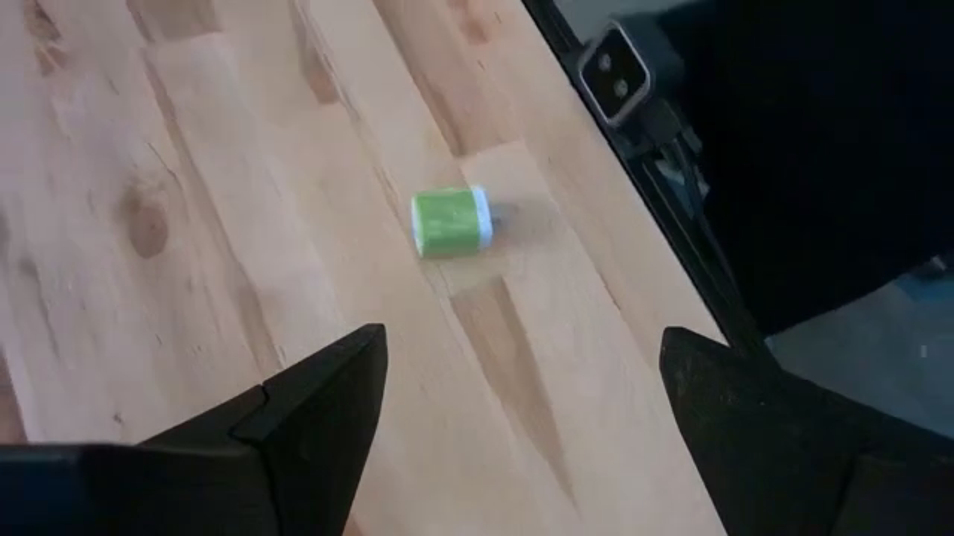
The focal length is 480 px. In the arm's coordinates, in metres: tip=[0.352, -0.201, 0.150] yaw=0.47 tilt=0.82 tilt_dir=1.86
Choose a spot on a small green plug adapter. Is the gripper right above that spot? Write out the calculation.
Small green plug adapter: at (452, 221)
Where the gripper would land: (448, 434)
Error right in the picture ~ -0.007 m
Error up in the picture ~ 0.091 m
Picture right, in the arm's axes = (cos(yaw), sin(yaw)) = (cos(0.47), sin(0.47)) = (0.892, 0.453)
Picture up, in the arm's axes = (-sin(yaw), cos(yaw)) = (-0.453, 0.892)
Move = error right * picture right + error up * picture up = -0.007 * (0.892, 0.453) + 0.091 * (-0.453, 0.892) = (-0.047, 0.078) m
Goal = tip + move = (0.352, -0.201) + (-0.047, 0.078) = (0.305, -0.123) m
Distance to move = sqrt((-0.047)**2 + 0.078**2) = 0.091 m
Lined up (within 0.02 m)? 0.091 >= 0.02, so no
